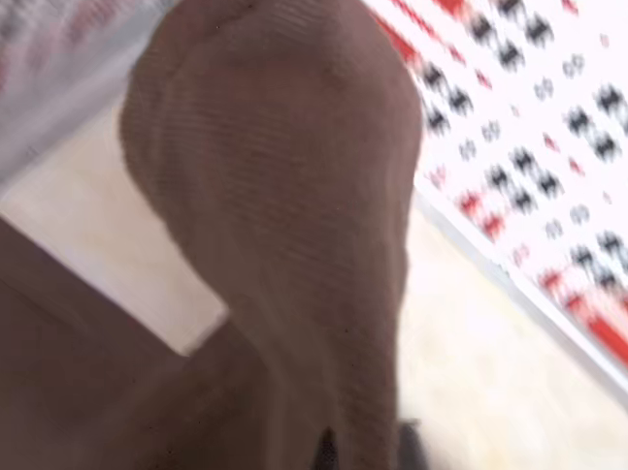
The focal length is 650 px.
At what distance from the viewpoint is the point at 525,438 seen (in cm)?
54.7

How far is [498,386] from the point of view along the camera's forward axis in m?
0.554

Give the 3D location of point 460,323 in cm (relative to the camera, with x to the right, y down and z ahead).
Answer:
(12.4, 6.4, 55.9)

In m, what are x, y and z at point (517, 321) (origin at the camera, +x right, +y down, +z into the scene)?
(0.183, 0.067, 0.595)

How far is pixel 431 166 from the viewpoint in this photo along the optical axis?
0.637 m

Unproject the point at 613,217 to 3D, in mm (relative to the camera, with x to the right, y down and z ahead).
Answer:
(269, -17, 575)

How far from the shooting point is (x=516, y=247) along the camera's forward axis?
653mm

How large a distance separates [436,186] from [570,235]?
13.2 cm

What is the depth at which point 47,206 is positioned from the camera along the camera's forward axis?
42.1 cm

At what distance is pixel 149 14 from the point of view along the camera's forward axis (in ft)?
1.901

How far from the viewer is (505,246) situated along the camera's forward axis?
0.658 m

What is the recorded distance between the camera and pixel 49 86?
506mm

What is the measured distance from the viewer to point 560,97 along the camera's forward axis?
522 mm
